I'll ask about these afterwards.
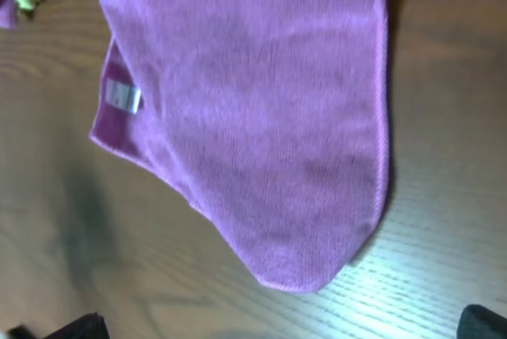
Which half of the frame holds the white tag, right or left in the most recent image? left
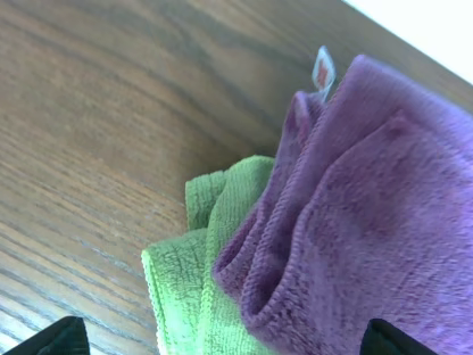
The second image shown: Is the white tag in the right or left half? right
